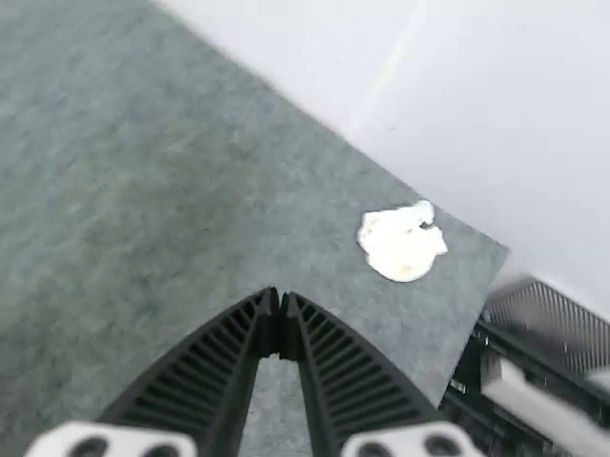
Estimate depth: the point at (533,370). Measure in inches. No need to be exact. Just the number. 44
Estimate depth: the point at (519,432). Measure in inches. No need to be exact. Just the number. 47
Estimate depth: the point at (487,277). Measure in inches. No need to be exact. Just the number. 16
Estimate depth: the point at (579,188). Measure in inches. No need to be exact. Just the number. 16
Estimate depth: the point at (203,305). Measure in inches. No need to be exact. Just the number. 13
